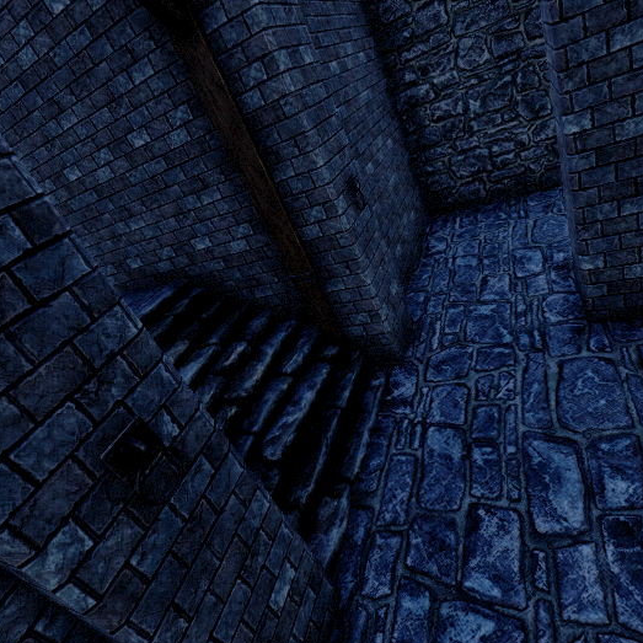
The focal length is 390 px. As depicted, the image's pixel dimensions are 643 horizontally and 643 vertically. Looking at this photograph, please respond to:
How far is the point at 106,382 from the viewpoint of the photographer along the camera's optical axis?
187 centimetres

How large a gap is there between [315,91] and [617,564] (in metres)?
4.84

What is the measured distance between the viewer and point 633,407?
3.62 meters

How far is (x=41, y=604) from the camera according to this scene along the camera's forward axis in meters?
1.86

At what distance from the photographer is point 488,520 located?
3.39 metres

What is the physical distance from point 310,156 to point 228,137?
0.93 meters

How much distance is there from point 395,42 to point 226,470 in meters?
8.16

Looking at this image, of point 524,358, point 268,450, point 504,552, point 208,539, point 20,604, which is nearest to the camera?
point 20,604

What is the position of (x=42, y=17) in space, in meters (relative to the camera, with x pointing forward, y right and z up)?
(4.28, -3.15, 3.44)

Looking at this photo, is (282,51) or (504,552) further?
(282,51)

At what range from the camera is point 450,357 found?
5126mm

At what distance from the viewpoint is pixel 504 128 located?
24.6 ft

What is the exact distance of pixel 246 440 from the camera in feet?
14.1

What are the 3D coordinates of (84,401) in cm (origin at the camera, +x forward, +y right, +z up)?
(178, -104, -34)

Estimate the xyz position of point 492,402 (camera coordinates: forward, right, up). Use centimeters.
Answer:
(430, 186, -86)

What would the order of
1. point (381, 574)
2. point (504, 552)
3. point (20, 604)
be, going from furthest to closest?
1. point (381, 574)
2. point (504, 552)
3. point (20, 604)

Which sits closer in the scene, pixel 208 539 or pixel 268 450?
pixel 208 539

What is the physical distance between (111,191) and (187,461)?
478 cm

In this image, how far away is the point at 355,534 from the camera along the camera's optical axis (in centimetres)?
378

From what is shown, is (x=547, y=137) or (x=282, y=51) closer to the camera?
(x=282, y=51)

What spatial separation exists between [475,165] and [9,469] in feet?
29.0

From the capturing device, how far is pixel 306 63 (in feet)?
13.0

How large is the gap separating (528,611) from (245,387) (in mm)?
3284
